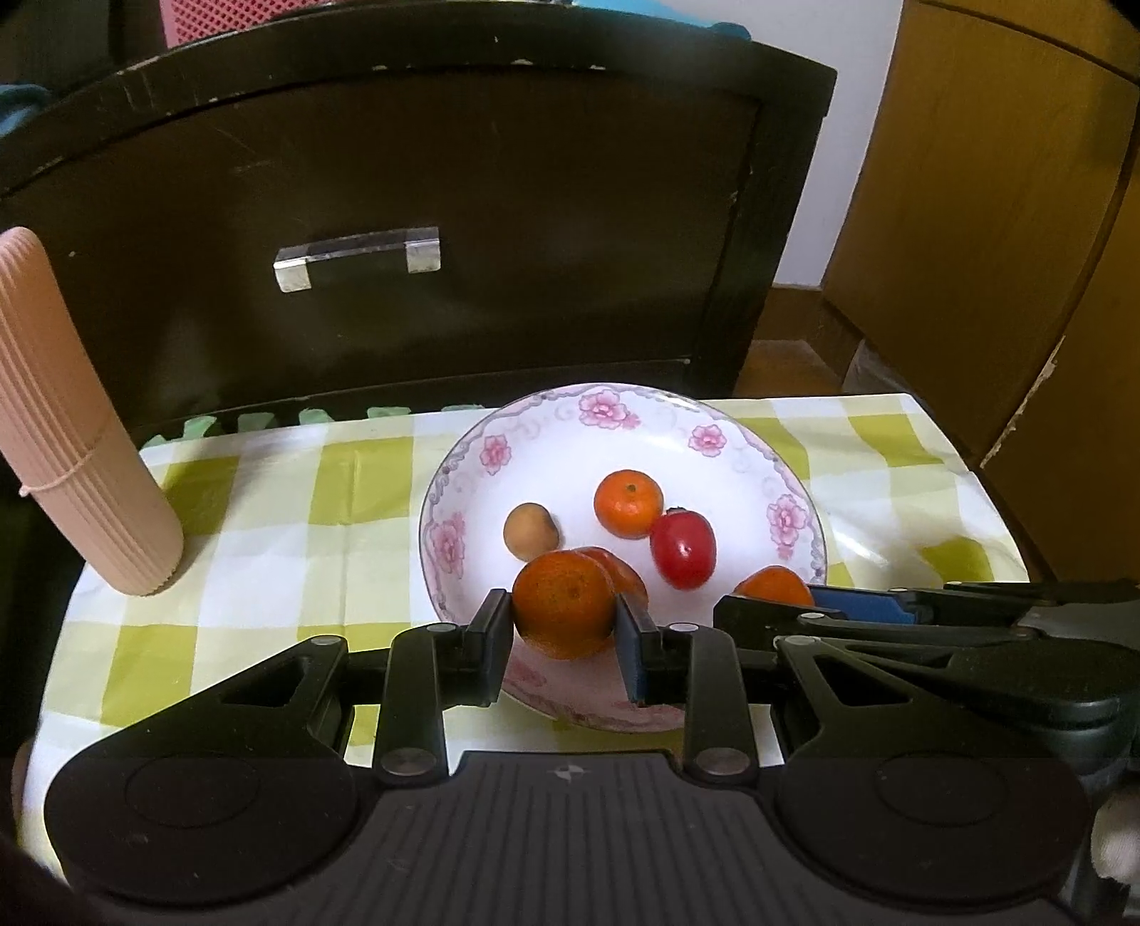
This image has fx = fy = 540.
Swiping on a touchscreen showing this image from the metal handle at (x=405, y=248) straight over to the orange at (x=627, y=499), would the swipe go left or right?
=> Right.
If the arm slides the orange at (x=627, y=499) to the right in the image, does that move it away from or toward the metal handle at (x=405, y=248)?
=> Away from.
